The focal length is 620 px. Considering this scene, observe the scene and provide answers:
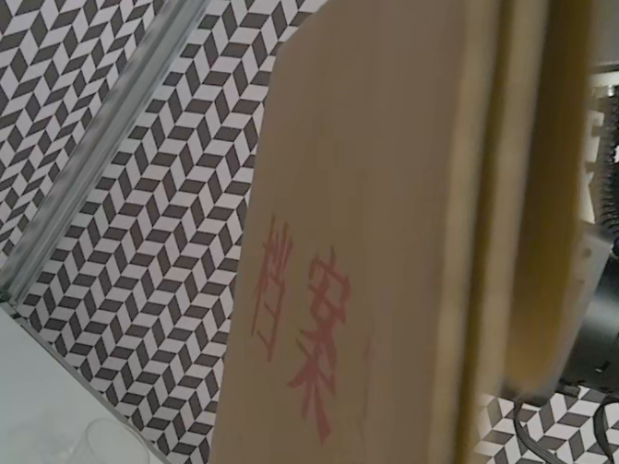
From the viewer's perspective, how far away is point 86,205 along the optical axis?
833 mm

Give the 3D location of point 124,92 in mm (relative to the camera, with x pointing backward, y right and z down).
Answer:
(-791, -225, -155)

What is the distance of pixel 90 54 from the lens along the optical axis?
2.351 feet

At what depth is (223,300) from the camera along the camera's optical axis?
31.95 inches

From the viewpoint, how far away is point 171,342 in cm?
82.6

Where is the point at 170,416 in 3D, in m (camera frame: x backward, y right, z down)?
(-0.830, -0.189, 0.242)

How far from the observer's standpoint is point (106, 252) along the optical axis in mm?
835

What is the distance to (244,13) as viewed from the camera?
77.9 cm

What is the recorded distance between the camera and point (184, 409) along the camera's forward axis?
0.826 meters

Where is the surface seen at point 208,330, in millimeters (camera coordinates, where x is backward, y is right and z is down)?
(-815, -132, 128)

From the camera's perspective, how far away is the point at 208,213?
807 mm

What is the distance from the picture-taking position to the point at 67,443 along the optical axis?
0.682m
